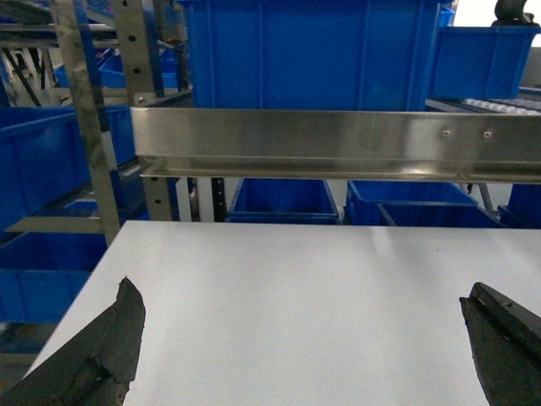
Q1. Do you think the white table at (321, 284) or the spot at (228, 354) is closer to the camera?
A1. Comparing the white table at (321, 284) with the spot at (228, 354), the nearer to the camera is the spot at (228, 354).

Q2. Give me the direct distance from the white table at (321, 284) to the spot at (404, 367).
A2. The distance of the white table at (321, 284) from the spot at (404, 367) is about 15.0cm.

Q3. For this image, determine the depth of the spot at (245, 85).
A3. From the lens, the spot at (245, 85) is about 53.3cm away.

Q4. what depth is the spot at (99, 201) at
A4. The depth at the spot at (99, 201) is 73.4cm.

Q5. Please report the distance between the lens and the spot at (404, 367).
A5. The depth at the spot at (404, 367) is 37.7cm.

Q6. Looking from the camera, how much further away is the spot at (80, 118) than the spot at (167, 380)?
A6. The spot at (80, 118) is farther from the camera than the spot at (167, 380) by 29.7cm.

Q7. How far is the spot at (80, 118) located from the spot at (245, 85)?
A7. The distance separating the spot at (80, 118) and the spot at (245, 85) is roughly 32.0cm.

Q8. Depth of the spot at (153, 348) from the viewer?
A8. The distance from the camera to the spot at (153, 348) is 40.1cm.

